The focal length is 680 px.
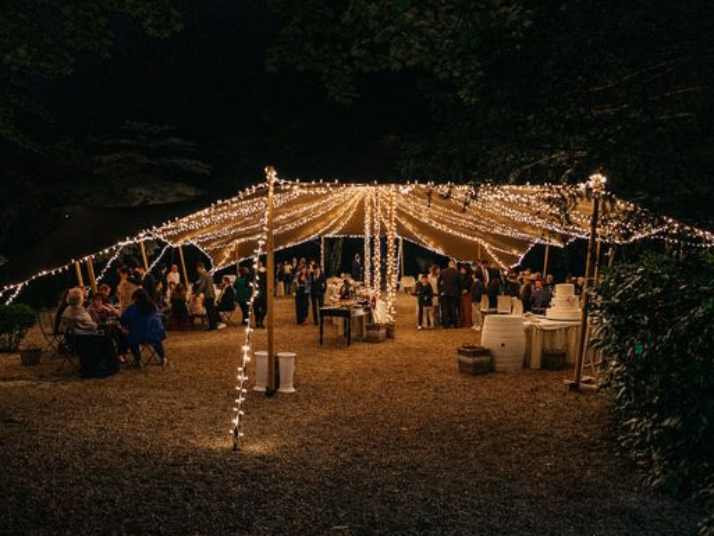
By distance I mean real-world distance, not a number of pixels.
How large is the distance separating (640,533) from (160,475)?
10.7ft

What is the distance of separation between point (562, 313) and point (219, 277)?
13567 millimetres

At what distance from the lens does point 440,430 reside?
21.2 ft

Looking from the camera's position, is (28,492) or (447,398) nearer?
(28,492)

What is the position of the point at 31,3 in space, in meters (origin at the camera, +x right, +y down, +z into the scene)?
(-2.91, -2.36, 5.97)

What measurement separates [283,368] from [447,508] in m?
3.73

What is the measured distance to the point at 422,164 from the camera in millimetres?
7764

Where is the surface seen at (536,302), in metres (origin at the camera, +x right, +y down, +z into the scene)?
(3.21, 0.62, 12.33)

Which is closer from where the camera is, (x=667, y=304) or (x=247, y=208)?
(x=667, y=304)

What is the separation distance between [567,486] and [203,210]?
20.6 ft

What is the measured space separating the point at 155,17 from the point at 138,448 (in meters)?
3.81

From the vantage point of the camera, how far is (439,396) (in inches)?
312

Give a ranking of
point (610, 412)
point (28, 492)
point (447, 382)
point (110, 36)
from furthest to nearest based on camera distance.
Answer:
1. point (447, 382)
2. point (610, 412)
3. point (110, 36)
4. point (28, 492)

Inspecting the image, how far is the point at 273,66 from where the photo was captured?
5.73 m

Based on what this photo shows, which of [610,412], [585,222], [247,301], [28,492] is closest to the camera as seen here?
[28,492]

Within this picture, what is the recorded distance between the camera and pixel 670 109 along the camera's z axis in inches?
239

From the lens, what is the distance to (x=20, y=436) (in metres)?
6.02

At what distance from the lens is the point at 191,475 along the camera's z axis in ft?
16.7

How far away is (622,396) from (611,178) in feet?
6.48

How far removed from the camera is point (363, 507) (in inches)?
178

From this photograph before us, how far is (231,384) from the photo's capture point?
8.40m

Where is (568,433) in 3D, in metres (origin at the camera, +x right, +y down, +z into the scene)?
(1.95, 1.53, 6.41)
